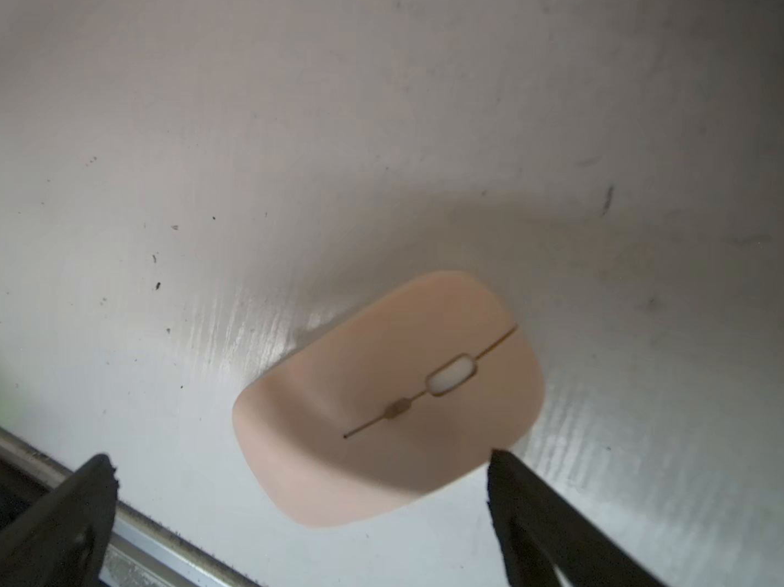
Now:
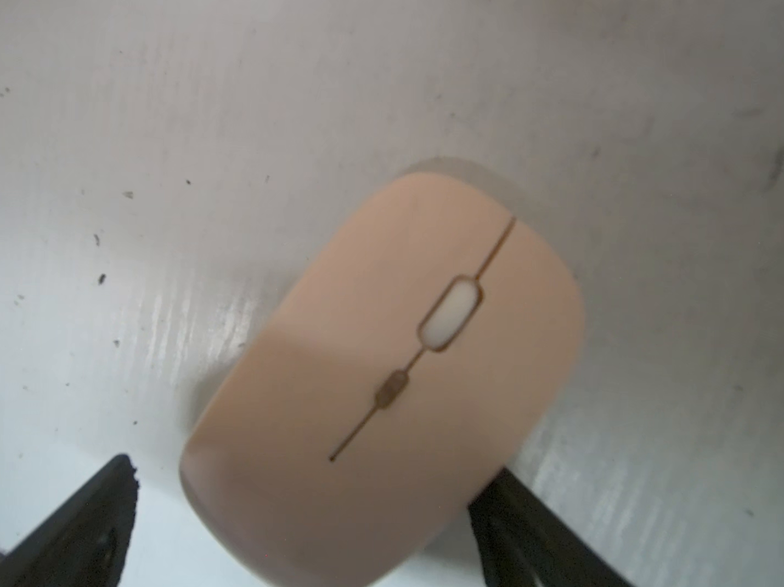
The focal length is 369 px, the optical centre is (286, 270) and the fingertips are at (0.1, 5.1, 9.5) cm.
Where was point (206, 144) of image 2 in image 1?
[226, 192]
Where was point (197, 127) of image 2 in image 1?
[220, 180]
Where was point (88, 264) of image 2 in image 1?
[149, 275]
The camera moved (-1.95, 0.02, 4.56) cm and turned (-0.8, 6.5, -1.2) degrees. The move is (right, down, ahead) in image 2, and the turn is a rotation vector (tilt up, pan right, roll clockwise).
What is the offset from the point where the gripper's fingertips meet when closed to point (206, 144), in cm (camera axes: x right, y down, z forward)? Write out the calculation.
Same point in image 1: (226, 192)
Lens distortion: small
With the camera's turn undone = (226, 192) rotated by (0.8, -6.5, 1.2) degrees = (184, 183)
Parallax in y = 183 - 144 = 39 px
Pixels from centre = 183 - 270 = -87 px
Depth = (focal length × move down - pixels from centre × move ahead) / parallax = (369 × 0.02 - (-87) × 4.56) / 39 = (7.38 - (-396.72)) / 39 = 404.1 / 39 = 10.4 cm
Right of the camera ≈ -2.2 cm
Down from the camera ≈ -3.3 cm
Offset = (right, down, depth) - fingertips = (-2.2, -3.3, 10.4) - (0.1, 5.1, 9.5) = (-2.3, -8.4, 0.9) cm
Between the fingers? no
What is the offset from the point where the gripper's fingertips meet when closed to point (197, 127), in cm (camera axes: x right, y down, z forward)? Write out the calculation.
Same point in image 1: (220, 180)
Lens distortion: small
With the camera's turn undone = (220, 180) rotated by (0.8, -6.5, 1.2) degrees = (177, 170)
Parallax in y = 170 - 127 = 43 px
Pixels from centre = 170 - 270 = -100 px
Depth = (focal length × move down - pixels from centre × move ahead) / parallax = (369 × 0.02 - (-100) × 4.56) / 43 = (7.38 - (-456)) / 43 = 463.38 / 43 = 10.8 cm
Right of the camera ≈ -2.6 cm
Down from the camera ≈ -3.9 cm
Offset = (right, down, depth) - fingertips = (-2.6, -3.9, 10.8) - (0.1, 5.1, 9.5) = (-2.7, -9.0, 1.3) cm
Between the fingers? no
